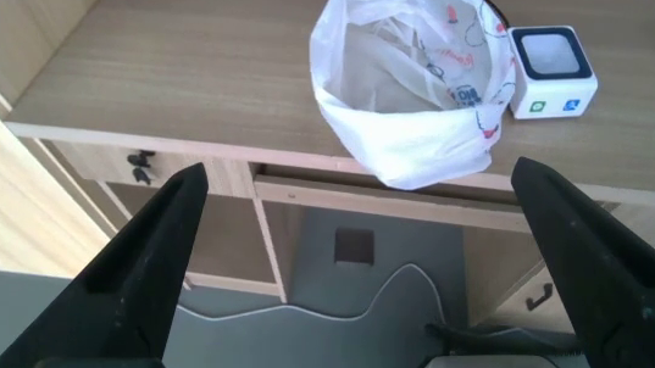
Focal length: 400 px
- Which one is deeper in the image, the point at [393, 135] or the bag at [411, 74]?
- The bag at [411, 74]
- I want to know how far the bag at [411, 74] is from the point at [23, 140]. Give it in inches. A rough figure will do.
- Roughly 21 in
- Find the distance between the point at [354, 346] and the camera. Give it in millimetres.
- Roughly 1011 mm
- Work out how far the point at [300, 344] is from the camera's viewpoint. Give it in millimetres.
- Roughly 1011 mm
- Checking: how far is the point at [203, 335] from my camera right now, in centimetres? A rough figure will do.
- Roughly 102 cm
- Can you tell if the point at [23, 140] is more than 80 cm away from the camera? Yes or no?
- No
